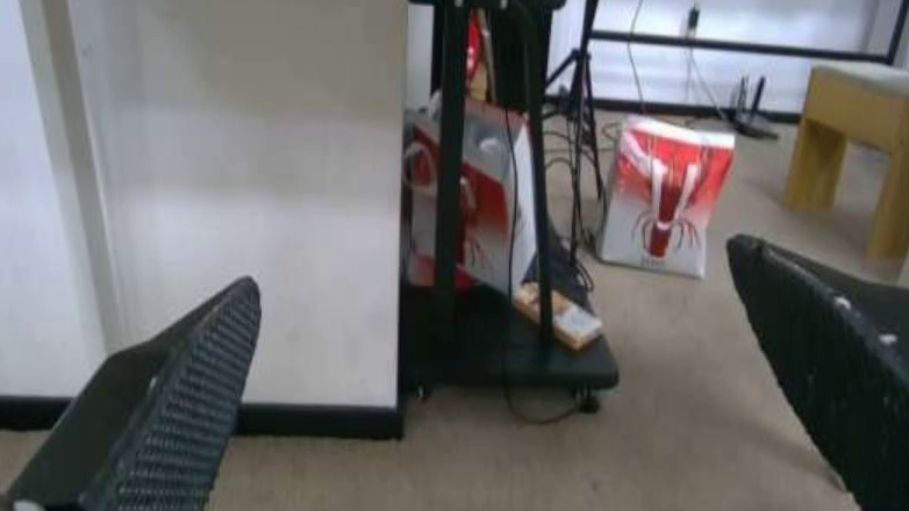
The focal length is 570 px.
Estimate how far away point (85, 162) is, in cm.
75.9
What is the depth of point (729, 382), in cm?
119.2
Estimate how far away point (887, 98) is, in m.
1.674
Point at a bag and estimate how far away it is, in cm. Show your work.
Position in the image: (670, 170)
Endpoints: (608, 186), (713, 206)
Size in pixels = √((713 − 608)² + (206 − 186)²) = 107 px
True size ≈ 26.8 cm
Depth = focal length × true size / size in pixels = 570 × 26.8 / 107 = 142.8 cm
